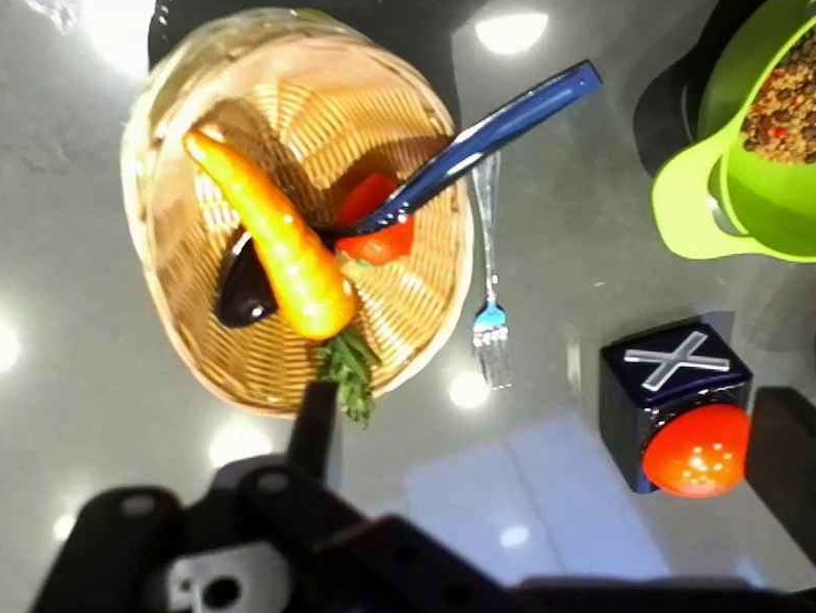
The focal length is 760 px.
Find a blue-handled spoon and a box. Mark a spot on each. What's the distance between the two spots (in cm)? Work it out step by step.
Blue-handled spoon: at (511, 121), depth ≈ 37.5 cm
Box: at (667, 370), depth ≈ 59.7 cm
Offset in the image plane ≈ 20.3 cm
Depth offset = 59.7 - 37.5 = 22.2 cm
Straight-line distance = √(offset in the image plane² + depth offset²) = √(20.3² + 22.2²) = 30.1 cm
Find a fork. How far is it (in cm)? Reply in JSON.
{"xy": [491, 325], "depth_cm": 57.8}
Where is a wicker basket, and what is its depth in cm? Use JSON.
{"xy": [408, 325], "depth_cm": 50.9}
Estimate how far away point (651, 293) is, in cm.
59.5
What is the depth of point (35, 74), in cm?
43.5
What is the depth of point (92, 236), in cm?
49.6
